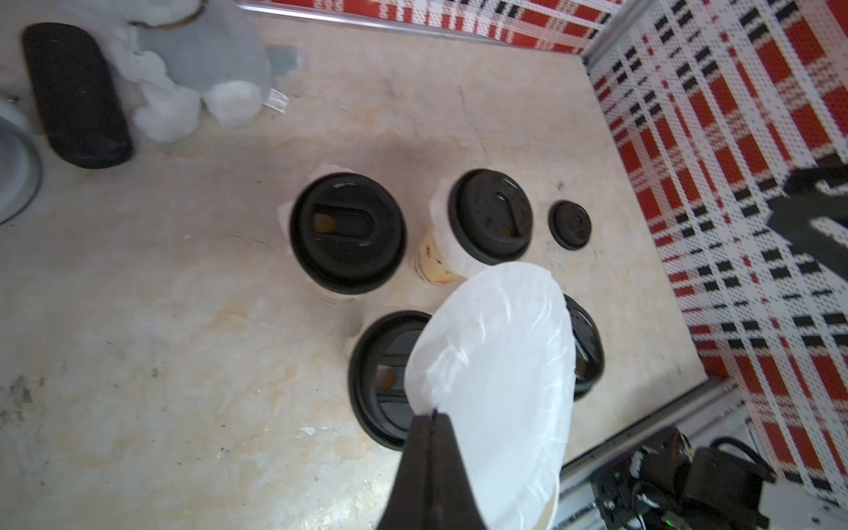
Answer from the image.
Prompt: At what distance from the camera does the black lid at (346, 227) appear?
Response: Approximately 0.218 m.

Prompt: Could you tell me whether the black lid at (346, 227) would fit into a gap 0.04 m wide? Write 1 for yes and 0 for no.
Response: 0

